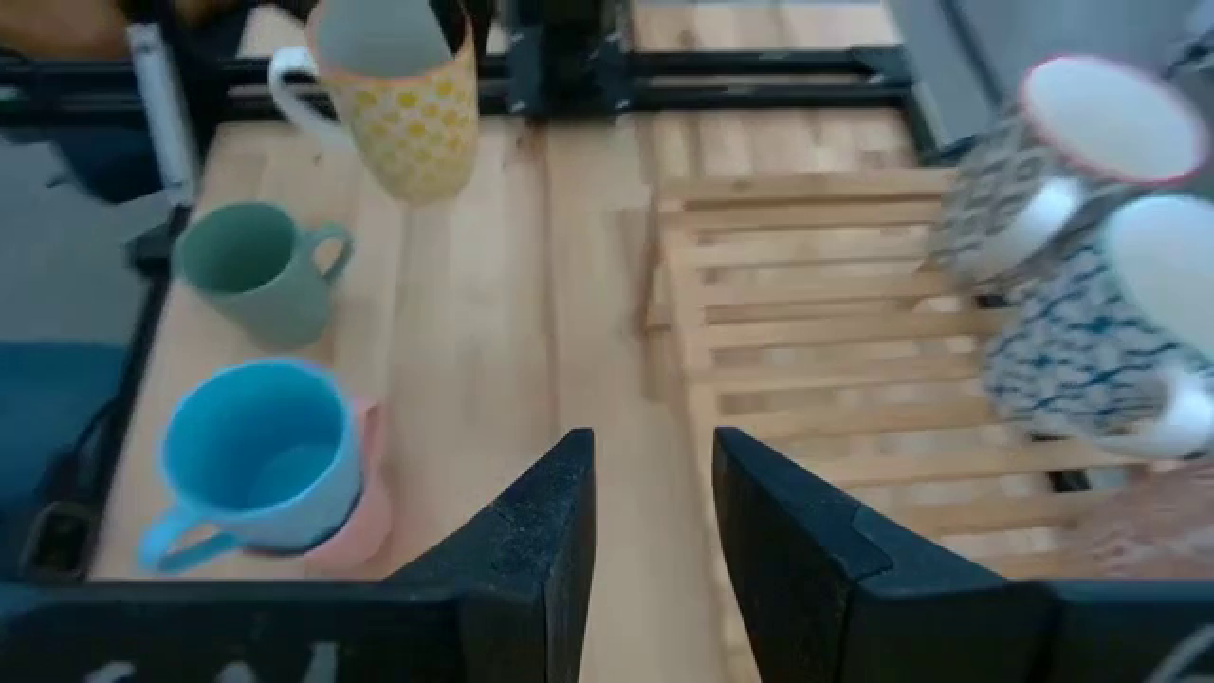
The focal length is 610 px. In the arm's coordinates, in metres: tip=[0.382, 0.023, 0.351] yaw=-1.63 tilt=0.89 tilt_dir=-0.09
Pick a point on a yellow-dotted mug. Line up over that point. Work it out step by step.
Yellow-dotted mug: at (414, 86)
Going straight down, the gripper lands at: (598, 636)
Gap right in the image ≈ -0.104 m
Gap up in the image ≈ 0.239 m
Image right, in the arm's axes = (cos(yaw), sin(yaw)) = (cos(-1.63), sin(-1.63)) = (-0.059, -0.998)
Image up, in the arm's axes = (-sin(yaw), cos(yaw)) = (0.998, -0.059)
Move = gap right × image right + gap up × image up = -0.104 × (-0.059, -0.998) + 0.239 × (0.998, -0.059) = (0.245, 0.090) m
Target = tip + move = (0.382, 0.023) + (0.245, 0.090) = (0.627, 0.113) m
Distance to move = √(0.245² + 0.090²) = 0.261 m
Lined up already (within 0.02 m)? 0.261 ≥ 0.02, so no
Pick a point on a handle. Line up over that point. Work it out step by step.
Handle: at (162, 560)
Going straight down, the gripper lands at: (598, 636)
Gap right in the image ≈ -0.222 m
Gap up in the image ≈ 0.021 m
Image right, in the arm's axes = (cos(yaw), sin(yaw)) = (cos(-1.63), sin(-1.63)) = (-0.059, -0.998)
Image up, in the arm's axes = (-sin(yaw), cos(yaw)) = (0.998, -0.059)
Move = gap right × image right + gap up × image up = -0.222 × (-0.059, -0.998) + 0.021 × (0.998, -0.059) = (0.034, 0.220) m
Target = tip + move = (0.382, 0.023) + (0.034, 0.220) = (0.416, 0.243) m
Distance to move = √(0.034² + 0.220²) = 0.223 m
Lined up already (within 0.02 m)? 0.223 ≥ 0.02, so no
